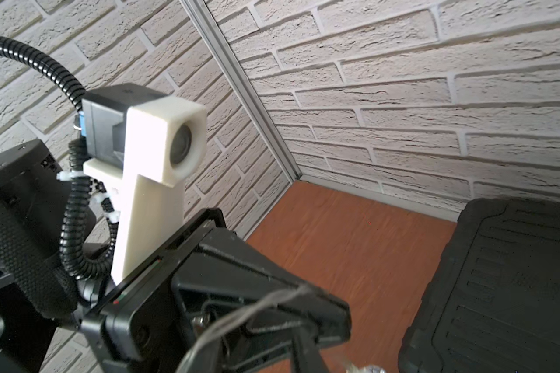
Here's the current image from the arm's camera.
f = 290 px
Q1. Along the gripper's forward direction, how far do the fingertips have left to the ribbed black tool case seen at (548,336)? (Unit: inches) Return JSON.
A1. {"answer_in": 6}

Q2. Is the gripper currently to the right of the ribbed black tool case seen at (548,336), so that it must move left? Return JSON.
A2. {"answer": false}

